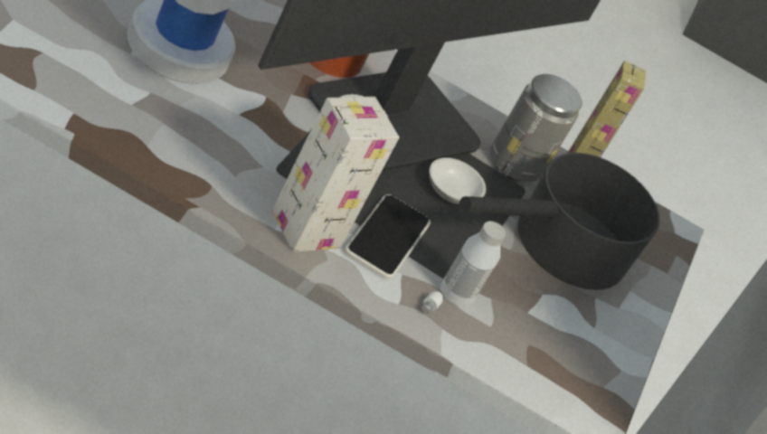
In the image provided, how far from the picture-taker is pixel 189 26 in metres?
2.438

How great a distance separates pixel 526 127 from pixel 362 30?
307mm

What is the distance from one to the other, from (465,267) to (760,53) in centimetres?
210.5

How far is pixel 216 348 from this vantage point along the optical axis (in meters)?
3.009

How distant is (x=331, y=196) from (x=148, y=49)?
14.31 inches

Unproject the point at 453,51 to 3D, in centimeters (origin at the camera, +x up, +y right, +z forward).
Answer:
(34.7, 14.7, 387.8)

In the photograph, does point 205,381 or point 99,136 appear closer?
point 99,136

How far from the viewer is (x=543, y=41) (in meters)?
4.039

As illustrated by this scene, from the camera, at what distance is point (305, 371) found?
3.050 m

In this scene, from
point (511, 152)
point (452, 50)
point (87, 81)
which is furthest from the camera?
point (452, 50)

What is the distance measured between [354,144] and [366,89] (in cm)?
40.6

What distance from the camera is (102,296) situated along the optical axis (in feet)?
9.820

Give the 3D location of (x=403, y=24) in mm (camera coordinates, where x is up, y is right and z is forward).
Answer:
(250, 26, 2411)

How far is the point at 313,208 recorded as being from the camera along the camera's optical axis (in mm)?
2270

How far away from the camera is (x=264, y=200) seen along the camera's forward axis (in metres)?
2.365

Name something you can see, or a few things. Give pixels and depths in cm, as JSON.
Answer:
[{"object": "pot", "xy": [590, 204], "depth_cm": 259.8}, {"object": "plug", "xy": [431, 302], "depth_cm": 232.6}]

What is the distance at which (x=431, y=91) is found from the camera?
265.4 cm

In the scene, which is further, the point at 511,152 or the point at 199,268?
the point at 199,268
